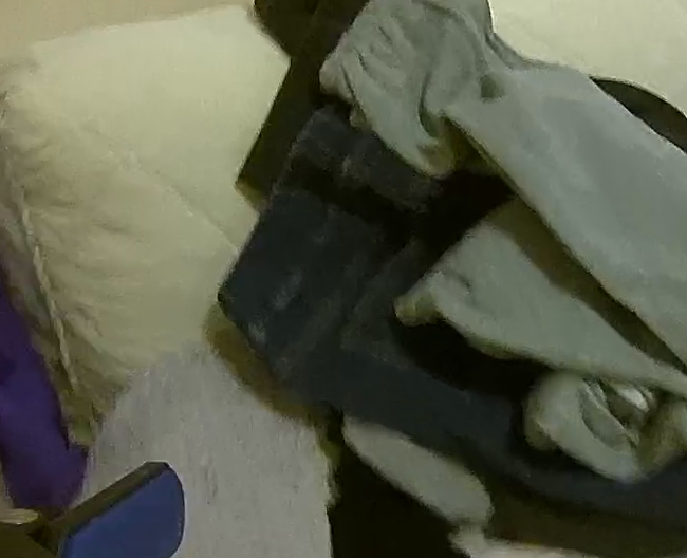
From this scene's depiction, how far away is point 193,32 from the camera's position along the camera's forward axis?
2.116 ft

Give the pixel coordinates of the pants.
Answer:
[539,266]

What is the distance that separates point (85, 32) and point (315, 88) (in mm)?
217

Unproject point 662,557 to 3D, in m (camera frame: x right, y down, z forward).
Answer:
(0.235, 0.211, 0.534)

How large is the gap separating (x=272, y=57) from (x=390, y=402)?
0.298 m

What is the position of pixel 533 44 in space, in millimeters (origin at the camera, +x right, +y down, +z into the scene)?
(182, -232, 739)

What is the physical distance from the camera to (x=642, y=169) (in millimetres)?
531

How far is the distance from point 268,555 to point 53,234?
311mm

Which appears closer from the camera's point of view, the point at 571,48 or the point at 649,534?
the point at 649,534

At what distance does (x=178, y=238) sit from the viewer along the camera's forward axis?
2.107ft

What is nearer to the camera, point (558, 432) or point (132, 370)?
point (558, 432)

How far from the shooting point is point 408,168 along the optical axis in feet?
1.884

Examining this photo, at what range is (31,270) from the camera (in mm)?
653

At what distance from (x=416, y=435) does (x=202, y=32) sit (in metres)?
0.377

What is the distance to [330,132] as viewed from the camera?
585 mm

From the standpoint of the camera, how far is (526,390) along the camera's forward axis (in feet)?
1.801

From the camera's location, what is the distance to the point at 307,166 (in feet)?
1.968
